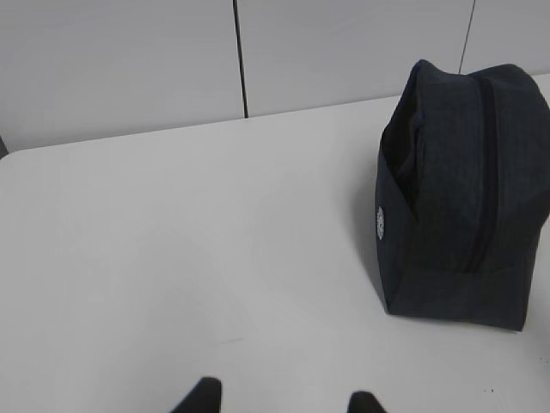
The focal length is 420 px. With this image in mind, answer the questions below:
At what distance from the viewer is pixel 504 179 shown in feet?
1.04

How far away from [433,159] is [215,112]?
433 mm

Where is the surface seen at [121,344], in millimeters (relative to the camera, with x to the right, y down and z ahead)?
(-143, 142, 398)

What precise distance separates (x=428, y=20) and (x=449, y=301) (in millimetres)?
458

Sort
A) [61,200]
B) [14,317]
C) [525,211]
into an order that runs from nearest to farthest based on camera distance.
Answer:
[525,211] → [14,317] → [61,200]

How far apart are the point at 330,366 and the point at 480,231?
0.563ft

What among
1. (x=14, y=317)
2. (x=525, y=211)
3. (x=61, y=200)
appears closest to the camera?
(x=525, y=211)

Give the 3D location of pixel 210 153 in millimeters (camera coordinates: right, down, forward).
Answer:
(-93, -57, 616)

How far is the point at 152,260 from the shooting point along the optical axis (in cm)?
47.1

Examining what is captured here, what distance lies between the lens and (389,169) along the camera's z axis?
0.41 meters

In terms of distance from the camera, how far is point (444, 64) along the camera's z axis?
0.71 metres

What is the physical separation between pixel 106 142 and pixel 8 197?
0.15 metres

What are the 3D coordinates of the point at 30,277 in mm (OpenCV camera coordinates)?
(-263, 91, 459)

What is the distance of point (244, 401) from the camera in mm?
356

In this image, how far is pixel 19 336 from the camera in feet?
1.34

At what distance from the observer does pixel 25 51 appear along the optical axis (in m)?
0.57

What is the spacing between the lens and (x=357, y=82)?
2.296ft

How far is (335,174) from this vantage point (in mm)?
571

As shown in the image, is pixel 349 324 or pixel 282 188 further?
pixel 282 188

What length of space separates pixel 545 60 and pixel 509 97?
0.51 m

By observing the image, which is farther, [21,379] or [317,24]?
[317,24]

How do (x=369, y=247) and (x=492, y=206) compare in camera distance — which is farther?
(x=369, y=247)

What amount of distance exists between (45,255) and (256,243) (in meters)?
0.24
